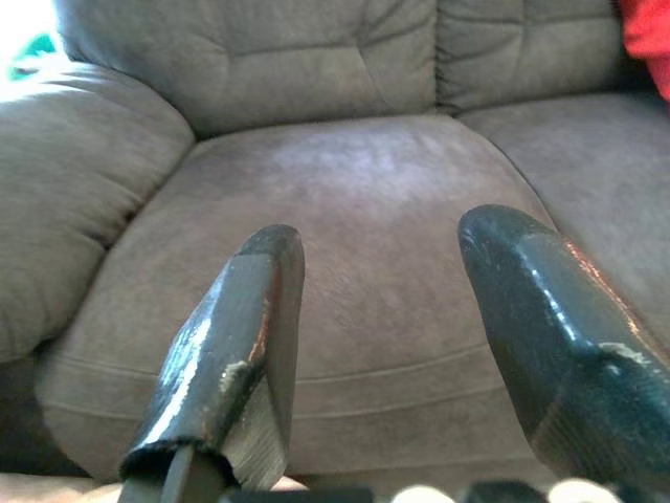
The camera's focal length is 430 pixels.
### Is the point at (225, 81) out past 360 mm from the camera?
Yes.

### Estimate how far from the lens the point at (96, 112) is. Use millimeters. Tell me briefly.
The camera sees the point at (96, 112) at a depth of 567 mm.

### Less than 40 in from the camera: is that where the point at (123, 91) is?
Yes.

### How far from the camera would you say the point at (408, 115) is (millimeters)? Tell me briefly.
The depth of the point at (408, 115) is 739 mm.

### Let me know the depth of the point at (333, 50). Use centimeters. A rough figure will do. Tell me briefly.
The point at (333, 50) lies at roughly 72 cm from the camera.

